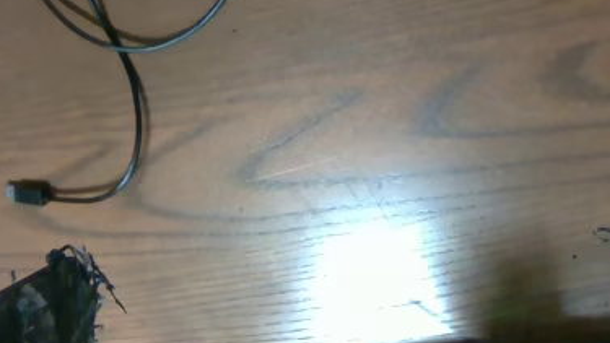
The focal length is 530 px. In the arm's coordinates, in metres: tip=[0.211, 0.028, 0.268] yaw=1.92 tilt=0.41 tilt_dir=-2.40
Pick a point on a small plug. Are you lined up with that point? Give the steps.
Small plug: at (30, 192)
Going straight down, the gripper lands at: (411, 139)
Gap right in the image ≈ -0.303 m
Gap up in the image ≈ -0.048 m
Image right, in the arm's axes = (cos(yaw), sin(yaw)) = (cos(1.92), sin(1.92)) = (-0.342, 0.940)
Image up, in the arm's axes = (-sin(yaw), cos(yaw)) = (-0.940, -0.342)
Move = gap right × image right + gap up × image up = -0.303 × (-0.342, 0.940) + (-0.048) × (-0.940, -0.342) = (0.149, -0.268) m
Goal = tip + move = (0.211, 0.028) + (0.149, -0.268) = (0.360, -0.240) m
Distance to move = √(0.149² + (-0.268)²) = 0.307 m
Lined up (within 0.02 m)? 0.307 ≥ 0.02, so no
